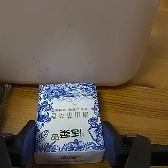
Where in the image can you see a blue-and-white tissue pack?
(68, 118)

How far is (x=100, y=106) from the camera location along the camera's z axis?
0.189 meters

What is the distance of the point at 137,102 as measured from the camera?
19.3cm

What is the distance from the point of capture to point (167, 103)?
19.3cm

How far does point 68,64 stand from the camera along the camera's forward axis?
0.167m

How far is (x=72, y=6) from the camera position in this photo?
0.128 m

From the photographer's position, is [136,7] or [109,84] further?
[109,84]

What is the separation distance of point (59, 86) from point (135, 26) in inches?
2.98

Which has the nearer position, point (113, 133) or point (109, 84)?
point (113, 133)

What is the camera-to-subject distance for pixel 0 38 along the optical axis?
0.479 ft

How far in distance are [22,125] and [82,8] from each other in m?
0.103

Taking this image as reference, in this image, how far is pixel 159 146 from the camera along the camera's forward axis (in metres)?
0.093

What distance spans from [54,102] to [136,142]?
71mm

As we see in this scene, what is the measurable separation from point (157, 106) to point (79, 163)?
90mm

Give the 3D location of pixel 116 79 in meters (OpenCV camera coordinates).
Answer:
(0.028, -0.004, 0.185)

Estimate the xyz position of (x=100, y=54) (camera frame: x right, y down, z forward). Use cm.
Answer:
(1.2, -2.2, 16.1)

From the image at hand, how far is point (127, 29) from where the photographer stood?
145mm

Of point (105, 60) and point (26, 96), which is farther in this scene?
point (26, 96)
